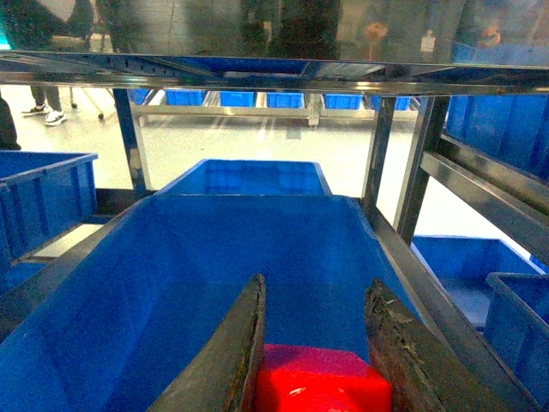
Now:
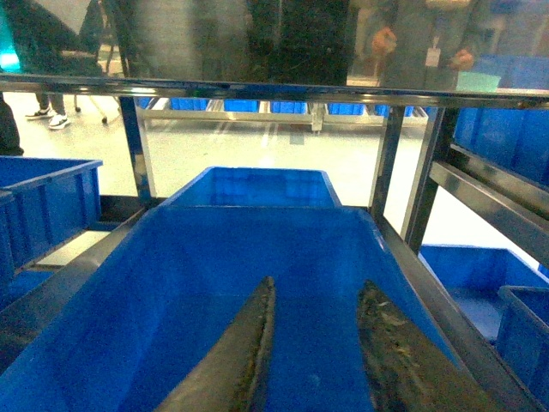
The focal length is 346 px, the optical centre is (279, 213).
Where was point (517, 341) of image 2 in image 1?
[504, 326]
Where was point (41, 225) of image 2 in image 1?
[37, 217]
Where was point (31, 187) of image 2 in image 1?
[26, 179]
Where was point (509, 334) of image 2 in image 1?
[496, 320]
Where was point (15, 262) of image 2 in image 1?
[11, 253]
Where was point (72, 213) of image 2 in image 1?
[68, 205]
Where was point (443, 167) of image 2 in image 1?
[433, 158]
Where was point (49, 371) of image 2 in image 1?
[42, 347]
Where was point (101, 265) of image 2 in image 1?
[92, 252]
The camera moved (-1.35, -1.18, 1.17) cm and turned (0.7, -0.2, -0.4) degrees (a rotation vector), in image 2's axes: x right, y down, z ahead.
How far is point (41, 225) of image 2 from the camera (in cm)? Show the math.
In image 1: (37, 217)
Lens distortion: small
With the camera's turn undone = (37, 217) rotated by (-0.7, 0.2, 0.4) degrees = (39, 220)
Shift in y = 220 - 225 = -5 px, too small to triangulate
Estimated depth ~ 76.7 cm
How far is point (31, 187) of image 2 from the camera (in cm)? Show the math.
In image 1: (26, 179)
Lens distortion: small
With the camera's turn undone = (26, 179) rotated by (-0.7, 0.2, 0.4) degrees = (28, 182)
Shift in y = 182 - 187 = -5 px, too small to triangulate
Estimated depth ~ 70.9 cm
